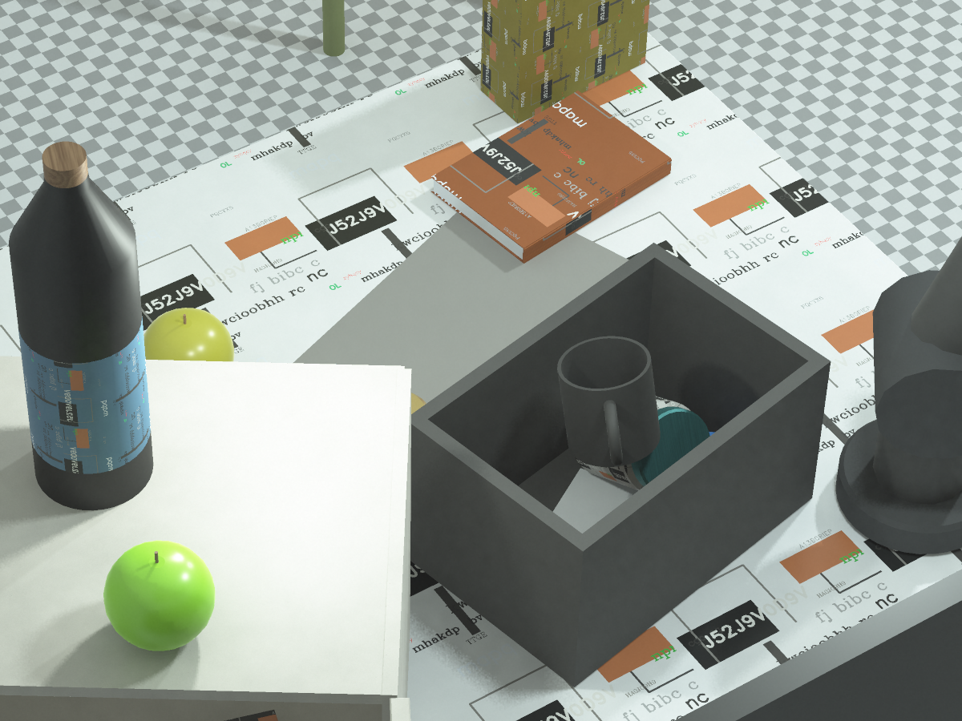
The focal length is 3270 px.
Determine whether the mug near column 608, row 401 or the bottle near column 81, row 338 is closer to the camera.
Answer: the bottle
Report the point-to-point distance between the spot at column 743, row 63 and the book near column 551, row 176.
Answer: 117 cm
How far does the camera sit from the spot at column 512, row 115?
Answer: 318 cm
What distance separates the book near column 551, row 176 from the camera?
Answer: 310 cm
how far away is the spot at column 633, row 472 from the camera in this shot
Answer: 275 cm
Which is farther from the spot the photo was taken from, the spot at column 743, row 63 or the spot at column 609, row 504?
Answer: the spot at column 743, row 63
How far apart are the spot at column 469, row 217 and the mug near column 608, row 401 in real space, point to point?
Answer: 47 cm
